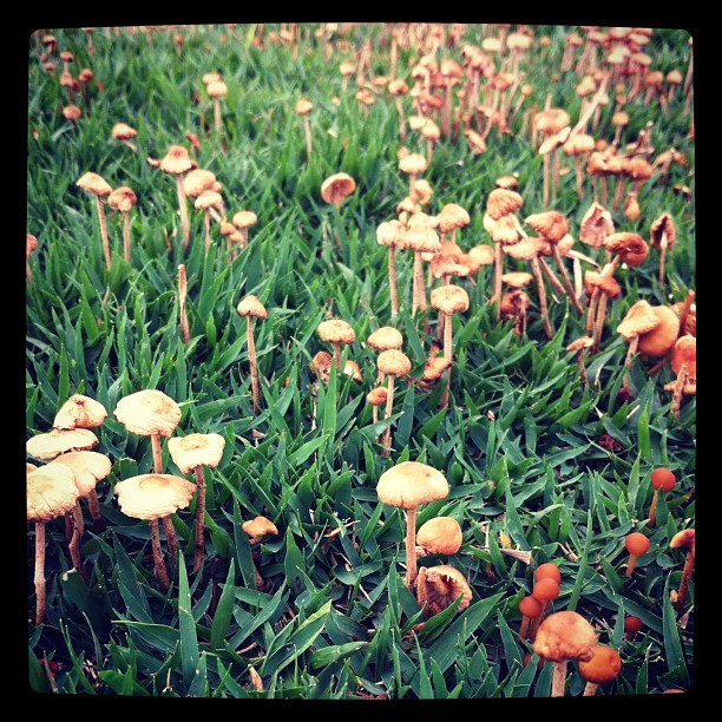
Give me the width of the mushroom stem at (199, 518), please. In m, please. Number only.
0.003
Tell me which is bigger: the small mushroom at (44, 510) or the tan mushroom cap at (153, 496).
small mushroom
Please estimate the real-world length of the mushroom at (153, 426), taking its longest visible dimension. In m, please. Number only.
0.067
